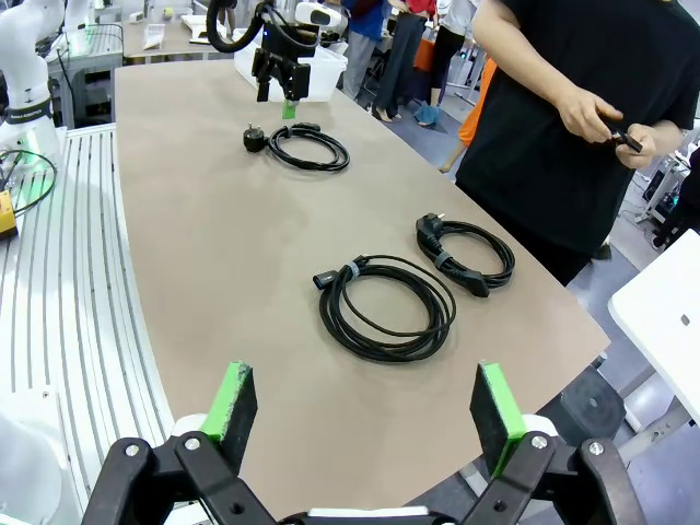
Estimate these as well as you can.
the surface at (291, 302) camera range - 44.0 cm
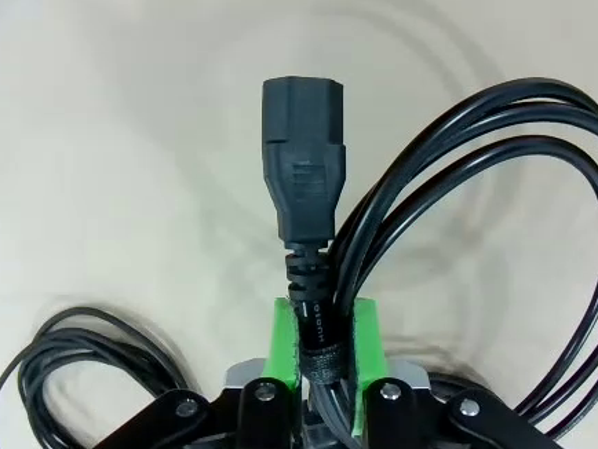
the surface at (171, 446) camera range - 9.1 cm
